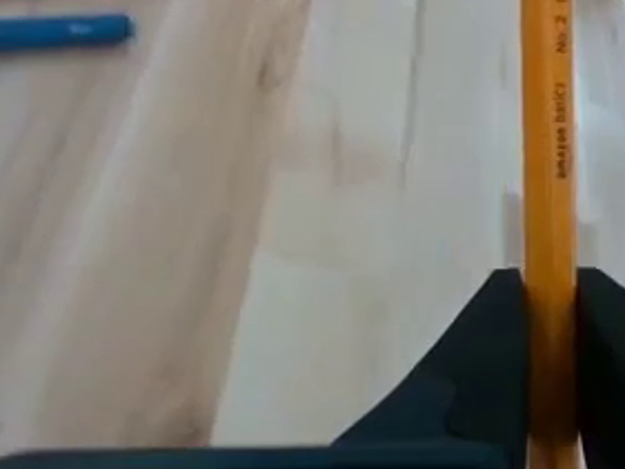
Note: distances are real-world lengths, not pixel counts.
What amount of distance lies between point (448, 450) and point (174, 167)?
7.39 inches

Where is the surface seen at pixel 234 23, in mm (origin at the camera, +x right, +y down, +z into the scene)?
(-25, -71, 250)

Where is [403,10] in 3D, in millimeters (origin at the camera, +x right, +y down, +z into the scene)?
(37, -93, 291)

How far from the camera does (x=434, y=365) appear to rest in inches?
2.93

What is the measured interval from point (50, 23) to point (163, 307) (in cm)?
8.6

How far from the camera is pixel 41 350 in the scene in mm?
181

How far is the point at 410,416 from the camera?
2.51 inches

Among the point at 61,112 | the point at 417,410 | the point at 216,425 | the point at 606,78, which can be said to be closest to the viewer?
the point at 417,410

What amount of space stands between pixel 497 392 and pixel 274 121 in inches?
7.11

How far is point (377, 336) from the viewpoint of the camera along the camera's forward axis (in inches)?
8.55

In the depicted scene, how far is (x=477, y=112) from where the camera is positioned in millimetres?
283

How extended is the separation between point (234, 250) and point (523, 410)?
0.489 ft

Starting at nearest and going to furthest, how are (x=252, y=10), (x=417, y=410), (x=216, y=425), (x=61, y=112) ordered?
(x=417, y=410)
(x=216, y=425)
(x=61, y=112)
(x=252, y=10)

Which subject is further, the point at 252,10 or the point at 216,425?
the point at 252,10

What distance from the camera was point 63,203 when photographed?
0.652ft

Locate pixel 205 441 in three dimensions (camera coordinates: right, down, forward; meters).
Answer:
(-0.024, 0.049, 0.186)

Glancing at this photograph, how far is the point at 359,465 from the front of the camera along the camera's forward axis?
0.036 metres

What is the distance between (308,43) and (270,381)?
123 mm

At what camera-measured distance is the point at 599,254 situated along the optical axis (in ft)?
0.902

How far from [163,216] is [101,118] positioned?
3.3 cm

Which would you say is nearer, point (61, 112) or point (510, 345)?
point (510, 345)

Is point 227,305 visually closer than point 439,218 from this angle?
Yes

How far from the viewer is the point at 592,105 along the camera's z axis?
12.61 inches
